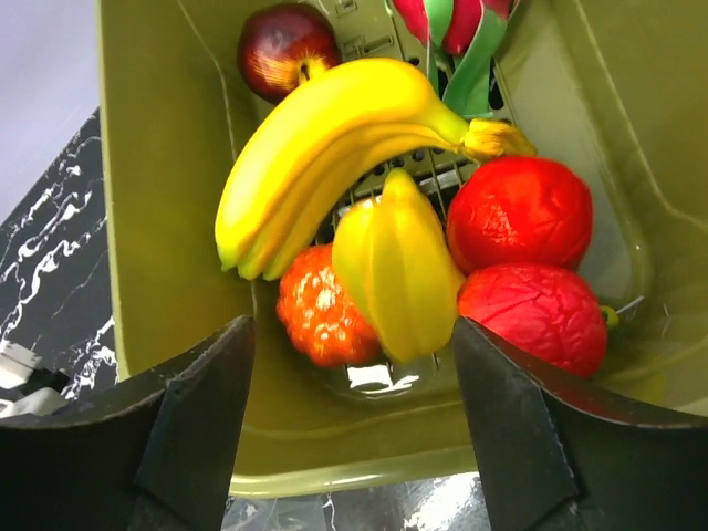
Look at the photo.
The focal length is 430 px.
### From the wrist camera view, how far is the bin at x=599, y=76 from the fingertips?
The fingertips are 22.2 centimetres from the bin.

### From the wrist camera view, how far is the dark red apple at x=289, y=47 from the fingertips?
The fingertips are 22.9 centimetres from the dark red apple at x=289, y=47.

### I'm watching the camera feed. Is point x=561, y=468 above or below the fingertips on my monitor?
In the picture, point x=561, y=468 is below the fingertips.

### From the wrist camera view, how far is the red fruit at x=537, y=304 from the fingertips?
The fingertips are 8.8 centimetres from the red fruit at x=537, y=304.

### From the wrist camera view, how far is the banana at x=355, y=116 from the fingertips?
The fingertips are 13.1 centimetres from the banana at x=355, y=116.

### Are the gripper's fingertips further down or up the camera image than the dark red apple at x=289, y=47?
In the camera image, the gripper's fingertips appear further down.

